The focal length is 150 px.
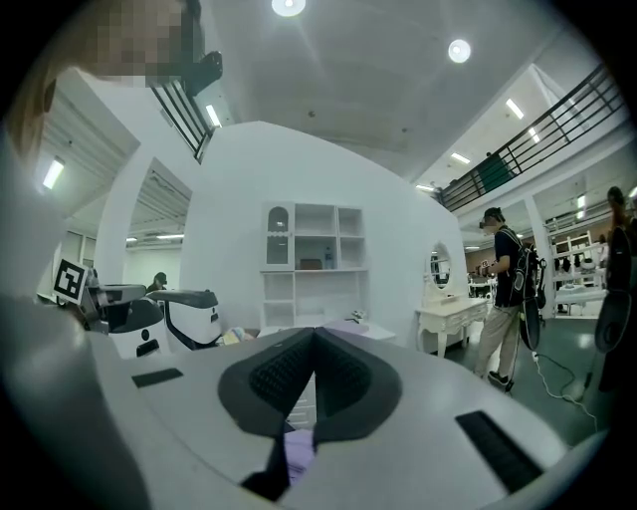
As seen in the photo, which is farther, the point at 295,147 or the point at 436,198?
the point at 436,198

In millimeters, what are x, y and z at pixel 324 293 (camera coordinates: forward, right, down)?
(1565, 85, 426)

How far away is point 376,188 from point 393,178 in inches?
15.92

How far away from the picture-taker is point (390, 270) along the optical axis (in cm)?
170.5

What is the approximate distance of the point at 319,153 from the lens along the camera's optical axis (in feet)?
6.354

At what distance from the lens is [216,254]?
155.8cm

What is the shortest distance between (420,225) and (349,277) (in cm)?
131.4

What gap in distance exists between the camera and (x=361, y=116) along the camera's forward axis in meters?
3.722

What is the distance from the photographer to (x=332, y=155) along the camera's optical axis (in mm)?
1949

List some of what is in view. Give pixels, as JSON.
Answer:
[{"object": "lavender garment", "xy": [297, 453]}]

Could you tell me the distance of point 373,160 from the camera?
524.1cm

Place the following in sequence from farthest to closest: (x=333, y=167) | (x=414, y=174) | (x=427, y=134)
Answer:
(x=414, y=174) → (x=427, y=134) → (x=333, y=167)

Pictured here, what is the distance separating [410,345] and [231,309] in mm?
2195

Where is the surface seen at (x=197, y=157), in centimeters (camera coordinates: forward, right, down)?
(183.9, -196.1, -156.9)

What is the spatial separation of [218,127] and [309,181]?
2366 mm

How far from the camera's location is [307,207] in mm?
1487

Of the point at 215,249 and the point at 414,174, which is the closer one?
the point at 215,249

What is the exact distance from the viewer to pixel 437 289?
1.667 metres
